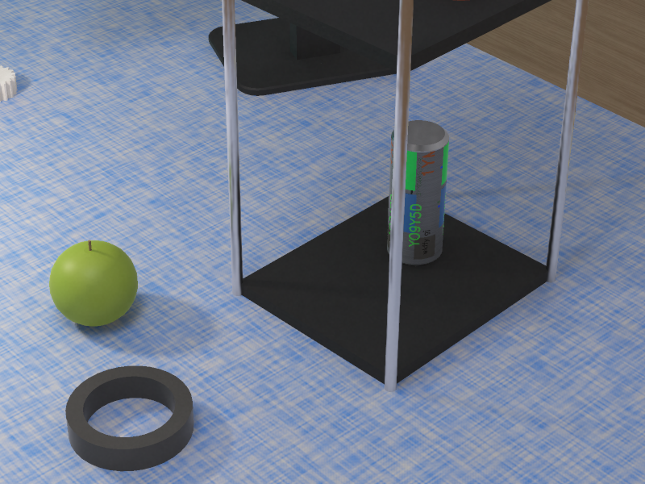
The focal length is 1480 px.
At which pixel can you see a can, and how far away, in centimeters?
[422,193], 135.7 centimeters

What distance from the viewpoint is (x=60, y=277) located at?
4.307 ft

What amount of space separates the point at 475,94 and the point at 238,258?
466 millimetres

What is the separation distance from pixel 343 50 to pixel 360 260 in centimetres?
43.9

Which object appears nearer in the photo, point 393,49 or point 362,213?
point 393,49

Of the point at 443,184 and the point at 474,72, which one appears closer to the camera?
the point at 443,184

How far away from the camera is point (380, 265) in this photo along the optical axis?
55.47 inches

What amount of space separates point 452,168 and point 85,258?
0.45 m

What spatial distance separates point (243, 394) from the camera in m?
1.27

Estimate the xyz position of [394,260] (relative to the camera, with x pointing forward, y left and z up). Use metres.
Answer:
(1.199, -0.058, -0.015)

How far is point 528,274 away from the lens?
4.589 feet

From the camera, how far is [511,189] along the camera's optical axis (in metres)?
1.54

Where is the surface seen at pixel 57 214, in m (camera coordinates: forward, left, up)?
(1.500, 0.268, 0.027)

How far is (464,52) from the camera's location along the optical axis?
179.7 centimetres

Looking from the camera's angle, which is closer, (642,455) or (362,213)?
(642,455)

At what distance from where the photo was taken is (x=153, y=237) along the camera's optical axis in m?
1.47

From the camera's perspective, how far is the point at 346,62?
1.75 metres

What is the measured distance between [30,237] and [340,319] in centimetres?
33.9
